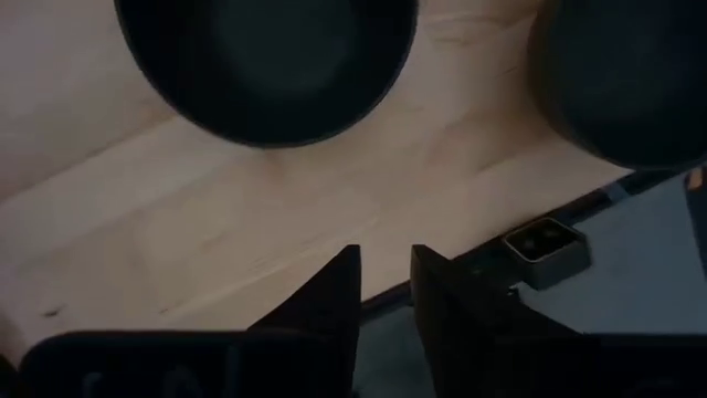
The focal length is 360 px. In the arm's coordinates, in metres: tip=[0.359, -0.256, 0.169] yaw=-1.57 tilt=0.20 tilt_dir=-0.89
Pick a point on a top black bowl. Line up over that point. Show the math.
Top black bowl: pixel (273, 70)
Where the gripper would land: (334, 177)
Gap right in the picture ~ -0.042 m
Gap up in the picture ~ 0.078 m
Picture right, in the arm's axes = (cos(yaw), sin(yaw)) = (cos(-1.57), sin(-1.57)) = (0.001, -1.000)
Picture up, in the arm's axes = (-sin(yaw), cos(yaw)) = (1.000, 0.001)
Move = gap right * picture right + gap up * picture up = -0.042 * (0.001, -1.000) + 0.078 * (1.000, 0.001) = (0.078, 0.042) m
Target = tip + move = (0.359, -0.256) + (0.078, 0.042) = (0.437, -0.214) m
Length of the move = sqrt(0.078**2 + 0.042**2) = 0.089 m
Lined up before the move (within 0.02 m)? 0.089 >= 0.02, so no
